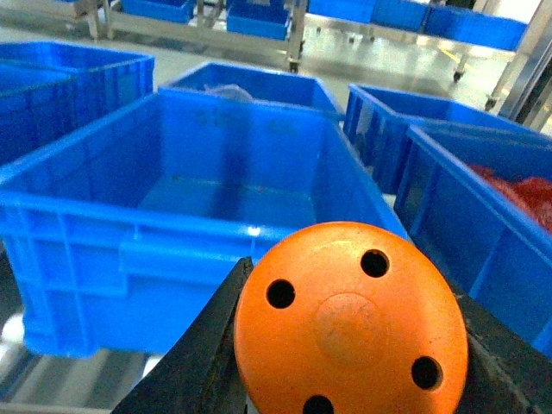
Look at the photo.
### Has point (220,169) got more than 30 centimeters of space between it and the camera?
Yes.

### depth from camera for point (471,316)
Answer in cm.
Roughly 7.1 centimeters from the viewpoint.

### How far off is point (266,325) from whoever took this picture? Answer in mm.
That's 67 millimeters.

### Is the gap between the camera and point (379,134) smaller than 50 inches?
Yes.

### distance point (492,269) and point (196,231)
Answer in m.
~0.341 meters

